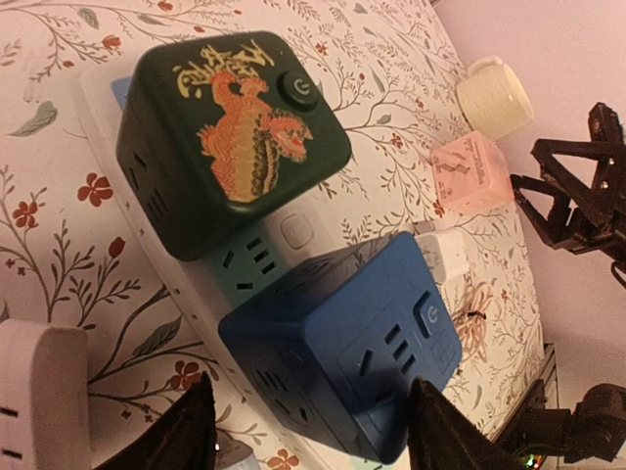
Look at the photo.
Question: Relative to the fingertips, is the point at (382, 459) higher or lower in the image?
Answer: The point at (382, 459) is lower in the image.

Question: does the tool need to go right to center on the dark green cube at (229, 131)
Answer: No.

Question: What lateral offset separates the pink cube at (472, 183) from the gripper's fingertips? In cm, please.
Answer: Probably 14.3 centimetres right.

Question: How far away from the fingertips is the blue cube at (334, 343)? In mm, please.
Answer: It measures 26 millimetres.

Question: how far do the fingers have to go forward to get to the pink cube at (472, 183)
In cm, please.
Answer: 20.1 centimetres in the pointing direction.

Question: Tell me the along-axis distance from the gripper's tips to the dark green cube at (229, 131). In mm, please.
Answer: Approx. 20 millimetres.

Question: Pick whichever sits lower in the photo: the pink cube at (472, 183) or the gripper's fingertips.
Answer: In the photo, the gripper's fingertips appear lower than the pink cube at (472, 183).

